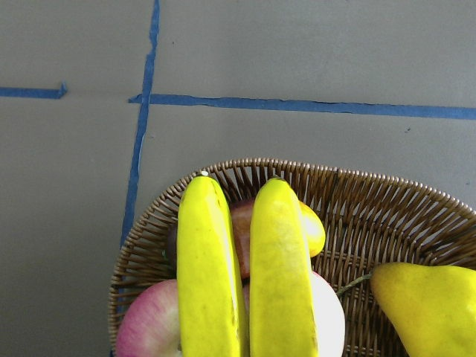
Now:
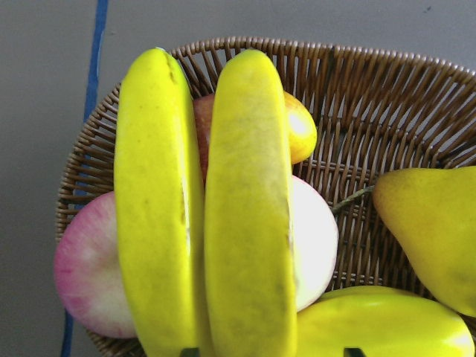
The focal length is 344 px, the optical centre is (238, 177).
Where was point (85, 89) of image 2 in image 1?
[127, 182]
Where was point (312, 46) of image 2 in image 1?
[321, 168]
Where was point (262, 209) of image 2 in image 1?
[293, 316]
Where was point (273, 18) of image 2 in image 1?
[285, 131]
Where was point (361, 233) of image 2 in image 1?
[361, 311]
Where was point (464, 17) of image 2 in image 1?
[436, 137]
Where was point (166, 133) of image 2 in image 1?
[217, 252]
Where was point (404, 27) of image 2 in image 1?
[390, 143]
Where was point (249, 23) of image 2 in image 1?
[266, 134]
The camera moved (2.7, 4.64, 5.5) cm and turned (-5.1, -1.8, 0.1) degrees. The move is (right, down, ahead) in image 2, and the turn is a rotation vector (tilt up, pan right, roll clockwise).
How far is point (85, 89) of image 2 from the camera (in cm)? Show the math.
Same point in image 1: (127, 182)
Lens distortion: small
With the camera's turn undone = (127, 182) rotated by (5.1, 1.8, -0.1) degrees = (139, 152)
Parallax in y = 152 - 89 = 63 px
Pixels from centre = 152 - 177 = -25 px
Depth = (focal length × move down - pixels from centre × move ahead) / parallax = (344 × 4.64 - (-25) × 5.5) / 63 = (1596.16 - (-137.5)) / 63 = 1733.66 / 63 = 27.5 cm
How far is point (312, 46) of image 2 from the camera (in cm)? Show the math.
Same point in image 1: (321, 168)
Lens distortion: small
With the camera's turn undone = (321, 168) rotated by (5.1, 1.8, -0.1) degrees = (333, 137)
Parallax in y = 137 - 46 = 91 px
Pixels from centre = 137 - 177 = -40 px
Depth = (focal length × move down - pixels from centre × move ahead) / parallax = (344 × 4.64 - (-40) × 5.5) / 91 = (1596.16 - (-220)) / 91 = 1816.16 / 91 = 20.0 cm
